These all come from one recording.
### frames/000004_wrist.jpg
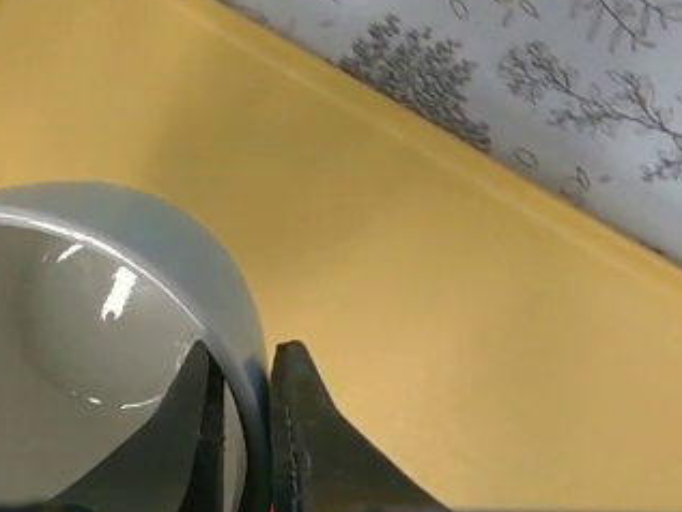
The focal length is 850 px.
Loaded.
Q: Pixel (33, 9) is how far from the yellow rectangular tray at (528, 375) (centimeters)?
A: About 21.1 cm
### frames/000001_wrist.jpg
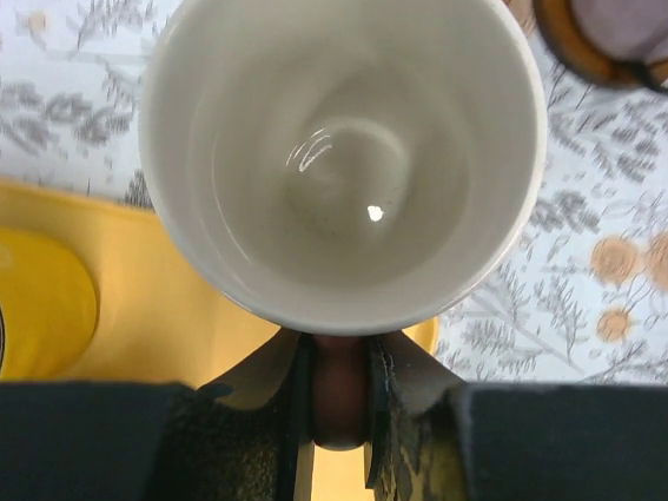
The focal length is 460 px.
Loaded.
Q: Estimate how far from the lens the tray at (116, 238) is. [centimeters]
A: About 25.3 cm
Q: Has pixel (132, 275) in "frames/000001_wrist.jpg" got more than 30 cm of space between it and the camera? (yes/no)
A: No
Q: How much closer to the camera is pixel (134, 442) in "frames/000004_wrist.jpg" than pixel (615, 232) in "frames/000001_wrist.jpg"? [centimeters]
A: 17.7 cm
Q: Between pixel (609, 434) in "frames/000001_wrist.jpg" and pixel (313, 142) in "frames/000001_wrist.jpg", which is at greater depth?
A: Pixel (313, 142) in "frames/000001_wrist.jpg"
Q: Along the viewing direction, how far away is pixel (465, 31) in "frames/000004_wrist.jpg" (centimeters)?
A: About 26.8 cm
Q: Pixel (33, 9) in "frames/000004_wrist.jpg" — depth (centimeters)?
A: About 29.1 cm
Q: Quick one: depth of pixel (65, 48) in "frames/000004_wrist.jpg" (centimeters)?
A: About 29.0 cm
